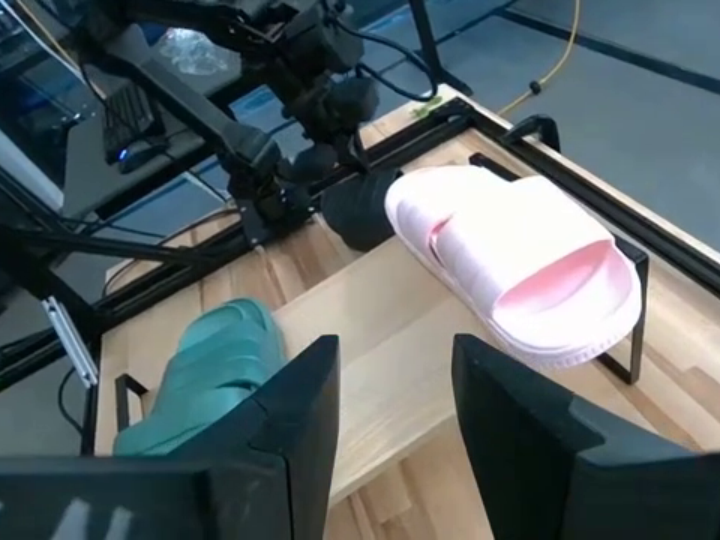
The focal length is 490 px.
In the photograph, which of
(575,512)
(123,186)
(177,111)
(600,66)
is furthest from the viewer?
(600,66)

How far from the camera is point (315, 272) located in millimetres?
734

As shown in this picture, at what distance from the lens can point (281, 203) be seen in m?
0.799

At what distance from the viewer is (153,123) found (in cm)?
120.4

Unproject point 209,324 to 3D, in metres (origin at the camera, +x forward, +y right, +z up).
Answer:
(0.423, -0.131, -0.048)

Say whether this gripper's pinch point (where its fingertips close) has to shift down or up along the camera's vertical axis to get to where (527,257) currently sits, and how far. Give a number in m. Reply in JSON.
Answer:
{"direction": "up", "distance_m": 0.027}

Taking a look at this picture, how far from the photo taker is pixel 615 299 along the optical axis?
29.2cm

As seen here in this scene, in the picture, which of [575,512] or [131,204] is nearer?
[575,512]

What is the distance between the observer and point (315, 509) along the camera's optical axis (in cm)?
7.7

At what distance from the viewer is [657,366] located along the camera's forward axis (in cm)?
46.3

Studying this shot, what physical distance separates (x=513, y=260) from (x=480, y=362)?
23.5 cm

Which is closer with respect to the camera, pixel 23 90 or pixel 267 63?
pixel 267 63

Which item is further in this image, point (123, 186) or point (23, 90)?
point (23, 90)

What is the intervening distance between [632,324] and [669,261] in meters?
0.316

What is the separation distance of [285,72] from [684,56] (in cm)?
245.0

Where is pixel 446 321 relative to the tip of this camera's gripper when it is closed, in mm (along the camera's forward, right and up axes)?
(299, 62, -24)

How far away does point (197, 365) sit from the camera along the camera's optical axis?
37.8 cm

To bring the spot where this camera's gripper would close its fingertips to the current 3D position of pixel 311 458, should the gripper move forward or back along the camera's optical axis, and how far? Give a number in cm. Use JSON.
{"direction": "back", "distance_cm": 4.0}

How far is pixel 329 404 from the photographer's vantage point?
83 millimetres

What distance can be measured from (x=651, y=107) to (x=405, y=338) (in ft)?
7.315

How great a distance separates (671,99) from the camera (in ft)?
6.907

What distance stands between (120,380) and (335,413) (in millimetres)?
420

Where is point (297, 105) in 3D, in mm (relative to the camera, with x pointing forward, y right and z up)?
(613, -79, 207)

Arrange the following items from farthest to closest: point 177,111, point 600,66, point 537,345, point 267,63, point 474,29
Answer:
point 474,29 → point 600,66 → point 177,111 → point 267,63 → point 537,345

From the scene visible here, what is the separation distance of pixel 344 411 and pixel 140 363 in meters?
0.472

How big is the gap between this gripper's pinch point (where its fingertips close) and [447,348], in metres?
0.289

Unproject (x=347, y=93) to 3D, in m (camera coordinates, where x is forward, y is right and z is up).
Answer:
(0.606, -0.016, 0.219)
